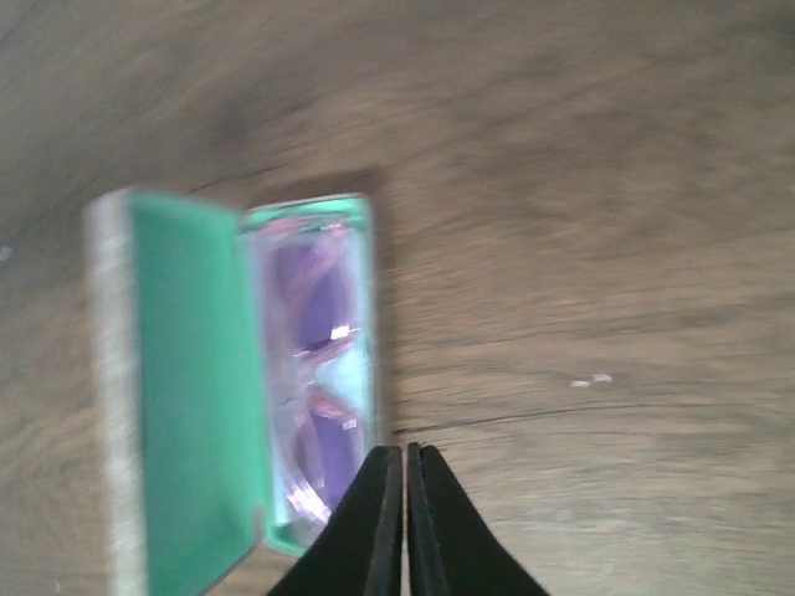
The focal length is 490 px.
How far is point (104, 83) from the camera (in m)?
0.295
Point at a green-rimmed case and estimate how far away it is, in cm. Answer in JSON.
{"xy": [183, 388], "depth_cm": 18.8}
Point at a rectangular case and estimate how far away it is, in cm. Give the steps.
Pixel: (216, 378)
Edge pixels: (229, 208), (252, 548)
Apparent span = √((252 − 229)² + (548 − 208)²) = 341 px
Actual span ≈ 15.7 cm
Depth = focal length × actual span ÷ apparent span = 490 × 15.7 ÷ 341 = 22.6 cm
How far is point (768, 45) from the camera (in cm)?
14.4
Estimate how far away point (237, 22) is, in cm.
24.3
